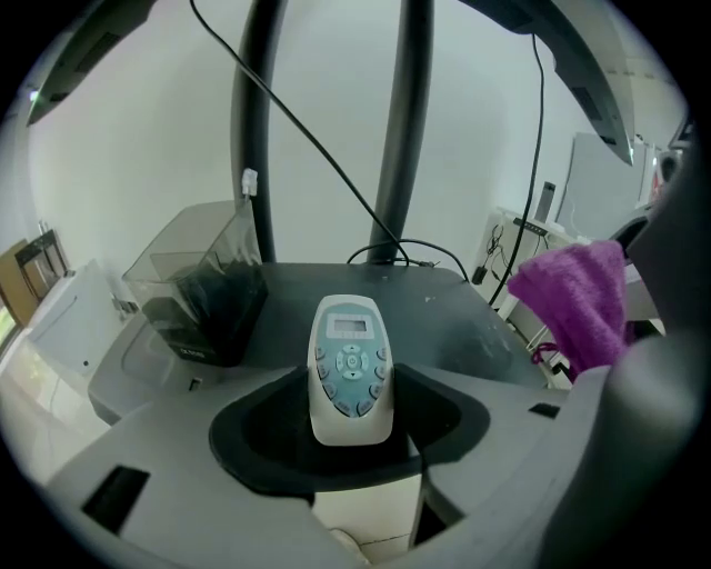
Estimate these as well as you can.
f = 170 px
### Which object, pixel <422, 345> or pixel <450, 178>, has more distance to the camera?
pixel <450, 178>

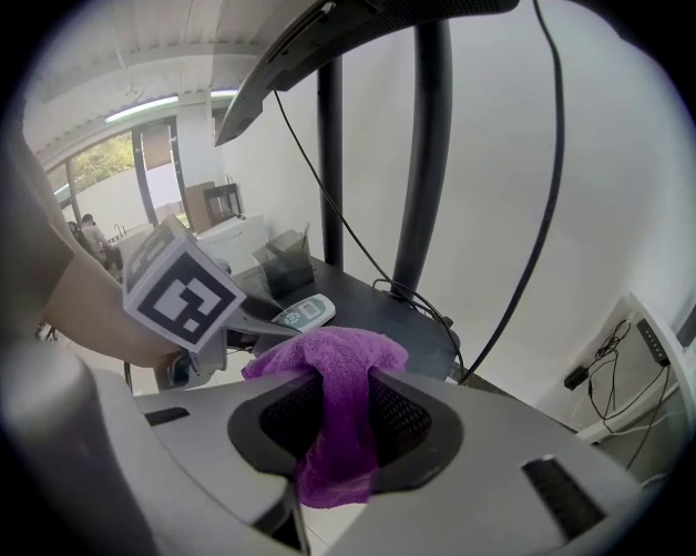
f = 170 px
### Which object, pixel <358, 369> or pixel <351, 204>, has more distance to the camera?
pixel <351, 204>

